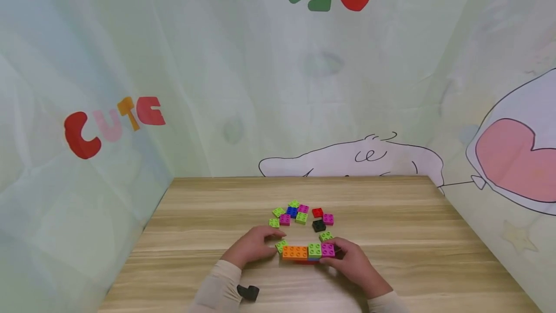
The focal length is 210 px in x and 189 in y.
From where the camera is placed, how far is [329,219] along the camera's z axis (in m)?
0.650

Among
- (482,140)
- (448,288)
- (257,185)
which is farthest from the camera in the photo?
(257,185)

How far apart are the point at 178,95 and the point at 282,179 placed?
46.0 cm

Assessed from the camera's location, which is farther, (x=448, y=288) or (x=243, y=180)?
(x=243, y=180)

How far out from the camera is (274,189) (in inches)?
30.26

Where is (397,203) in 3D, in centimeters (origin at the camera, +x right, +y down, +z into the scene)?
(37.7, 17.6, 72.1)

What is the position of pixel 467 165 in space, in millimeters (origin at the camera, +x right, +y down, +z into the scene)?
(540, 29, 634)

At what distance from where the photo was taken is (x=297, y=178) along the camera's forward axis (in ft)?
2.672

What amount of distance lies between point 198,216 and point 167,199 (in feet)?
0.452

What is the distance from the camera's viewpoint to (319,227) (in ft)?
2.077

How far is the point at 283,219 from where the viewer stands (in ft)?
2.125

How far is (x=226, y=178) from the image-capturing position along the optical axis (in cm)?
79.8

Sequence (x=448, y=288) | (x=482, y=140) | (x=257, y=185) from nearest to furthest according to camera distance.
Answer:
(x=448, y=288), (x=482, y=140), (x=257, y=185)

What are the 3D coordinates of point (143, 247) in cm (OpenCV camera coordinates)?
(-38.2, 26.8, 56.7)

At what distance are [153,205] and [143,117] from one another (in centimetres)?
29.8

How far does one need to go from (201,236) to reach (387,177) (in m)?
0.691

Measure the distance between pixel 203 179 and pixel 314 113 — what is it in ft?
1.576

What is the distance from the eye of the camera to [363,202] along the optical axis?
717mm

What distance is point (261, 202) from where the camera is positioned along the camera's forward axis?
0.710 m

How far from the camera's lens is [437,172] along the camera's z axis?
77.4cm

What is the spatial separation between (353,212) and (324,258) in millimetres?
217

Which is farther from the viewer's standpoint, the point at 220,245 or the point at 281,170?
the point at 281,170

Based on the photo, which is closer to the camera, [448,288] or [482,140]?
[448,288]
